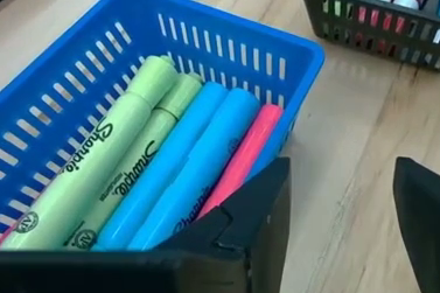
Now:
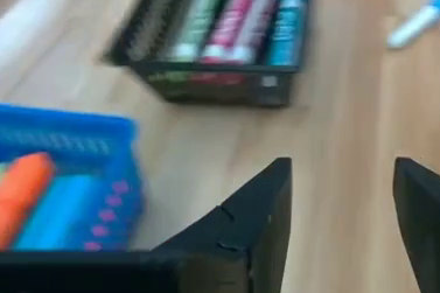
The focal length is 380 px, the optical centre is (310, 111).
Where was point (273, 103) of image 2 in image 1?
[436, 65]
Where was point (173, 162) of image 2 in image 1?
[319, 100]
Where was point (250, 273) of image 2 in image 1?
on the gripper
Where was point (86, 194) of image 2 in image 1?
[245, 110]
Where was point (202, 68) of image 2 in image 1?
[385, 9]
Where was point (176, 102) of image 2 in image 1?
[325, 38]
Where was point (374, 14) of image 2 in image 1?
out of view
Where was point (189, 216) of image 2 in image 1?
[333, 158]
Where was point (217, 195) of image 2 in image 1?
[363, 145]
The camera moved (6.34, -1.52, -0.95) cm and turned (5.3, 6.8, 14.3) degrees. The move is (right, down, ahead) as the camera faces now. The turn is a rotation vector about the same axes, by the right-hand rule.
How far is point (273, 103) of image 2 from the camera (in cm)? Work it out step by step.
In image 1: (436, 65)
Lens distortion: small
Corrected for the turn = (436, 65) rotated by (-5.3, -6.8, -14.3) degrees = (377, 78)
Parallax in x = 377 - 273 = 104 px
Pixels from centre = 377 - 310 = 67 px
Depth = (focal length * move right - pixels from centre * move ahead) / parallax = (380 * 6.34 - 67 * (-0.95)) / 104 = (2409.2 - (-63.65)) / 104 = 2472.85 / 104 = 23.8 cm
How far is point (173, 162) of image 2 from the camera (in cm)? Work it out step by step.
In image 1: (319, 100)
Lens distortion: small
Corrected for the turn = (319, 100) rotated by (-5.3, -6.8, -14.3) degrees = (276, 139)
Parallax in x = 276 - 173 = 103 px
Pixels from centre = 276 - 310 = -34 px
Depth = (focal length * move right - pixels from centre * move ahead) / parallax = (380 * 6.34 - (-34) * (-0.95)) / 103 = (2409.2 - 32.3) / 103 = 2376.9 / 103 = 23.1 cm
